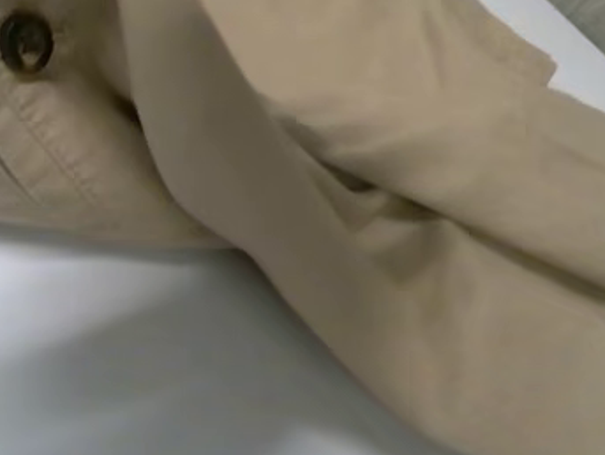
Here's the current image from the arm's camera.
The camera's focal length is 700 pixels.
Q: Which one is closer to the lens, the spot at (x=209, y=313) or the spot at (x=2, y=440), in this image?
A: The spot at (x=2, y=440)
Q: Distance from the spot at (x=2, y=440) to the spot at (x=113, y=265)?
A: 66 mm
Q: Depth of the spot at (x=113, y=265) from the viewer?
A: 225 mm
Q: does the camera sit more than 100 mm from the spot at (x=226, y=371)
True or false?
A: True
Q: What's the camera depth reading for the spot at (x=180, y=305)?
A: 227 mm
